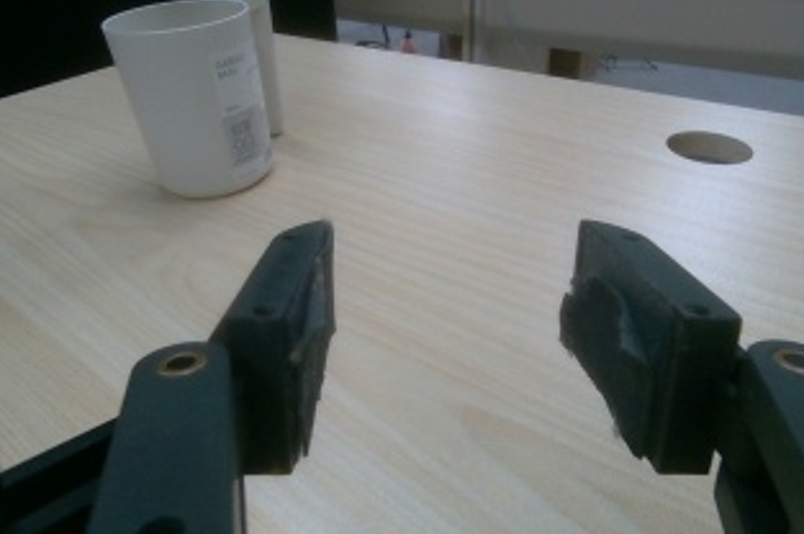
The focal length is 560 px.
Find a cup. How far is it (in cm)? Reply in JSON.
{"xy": [188, 83], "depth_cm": 28.2}
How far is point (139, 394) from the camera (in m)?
0.06
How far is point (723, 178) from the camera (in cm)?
31.5
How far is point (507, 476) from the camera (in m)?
0.17
